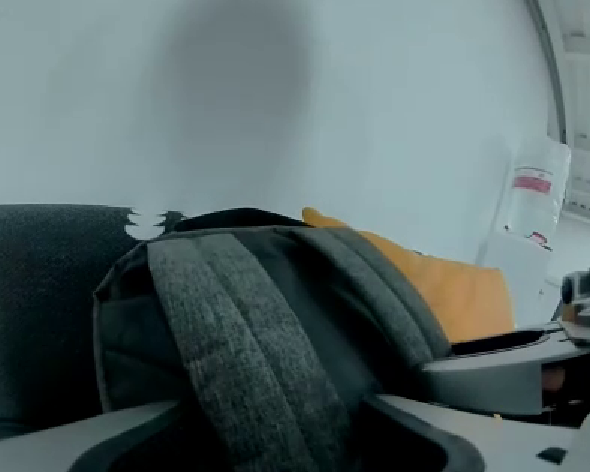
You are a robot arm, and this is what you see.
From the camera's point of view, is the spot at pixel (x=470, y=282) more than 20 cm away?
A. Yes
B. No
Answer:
A.
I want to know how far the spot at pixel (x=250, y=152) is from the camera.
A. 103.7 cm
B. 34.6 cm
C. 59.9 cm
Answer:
B.
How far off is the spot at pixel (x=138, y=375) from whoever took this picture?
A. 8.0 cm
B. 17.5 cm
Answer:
A.
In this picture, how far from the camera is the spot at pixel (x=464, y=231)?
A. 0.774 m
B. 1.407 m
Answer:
A.
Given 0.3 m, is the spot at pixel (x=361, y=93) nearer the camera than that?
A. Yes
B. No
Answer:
B.
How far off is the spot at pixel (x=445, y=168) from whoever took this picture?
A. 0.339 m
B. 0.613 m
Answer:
B.
